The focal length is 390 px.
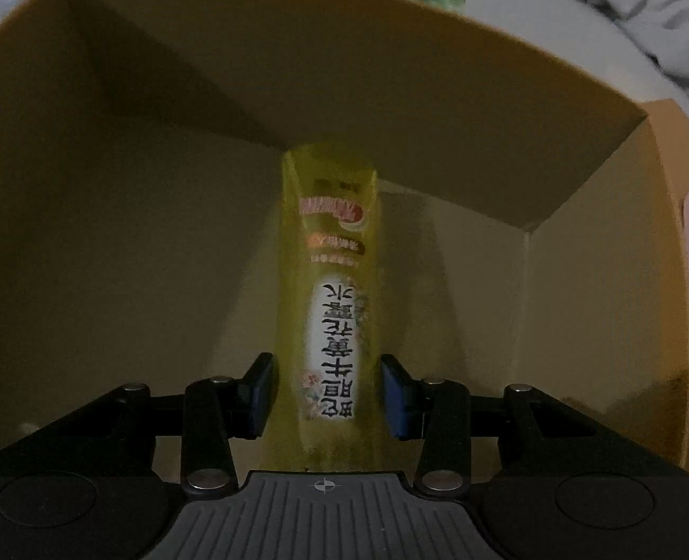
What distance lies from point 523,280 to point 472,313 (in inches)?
1.56

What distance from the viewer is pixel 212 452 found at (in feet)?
0.211

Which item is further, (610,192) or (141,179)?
(141,179)

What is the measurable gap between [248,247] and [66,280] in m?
0.108

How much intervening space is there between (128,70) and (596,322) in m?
0.265

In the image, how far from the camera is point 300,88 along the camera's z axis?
0.174 m

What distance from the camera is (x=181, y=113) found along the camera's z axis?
0.212m

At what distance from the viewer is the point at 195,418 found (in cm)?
7.5

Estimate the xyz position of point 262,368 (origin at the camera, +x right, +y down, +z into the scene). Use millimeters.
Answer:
(-23, 25, 111)

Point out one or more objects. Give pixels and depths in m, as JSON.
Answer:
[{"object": "yellow bottle", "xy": [331, 284], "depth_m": 0.131}, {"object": "open cardboard box", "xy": [66, 178], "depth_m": 0.200}]

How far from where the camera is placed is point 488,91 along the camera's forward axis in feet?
0.478

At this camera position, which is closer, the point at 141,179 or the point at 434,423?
the point at 434,423

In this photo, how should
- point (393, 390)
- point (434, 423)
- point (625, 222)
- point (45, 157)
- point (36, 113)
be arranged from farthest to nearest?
point (45, 157) → point (36, 113) → point (625, 222) → point (393, 390) → point (434, 423)

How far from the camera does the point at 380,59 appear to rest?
0.147m

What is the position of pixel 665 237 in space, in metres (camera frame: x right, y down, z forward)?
(0.112, -0.014, 0.106)

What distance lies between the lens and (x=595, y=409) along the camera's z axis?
120 mm

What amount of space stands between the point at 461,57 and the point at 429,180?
8.6cm

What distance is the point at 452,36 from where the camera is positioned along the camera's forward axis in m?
0.127
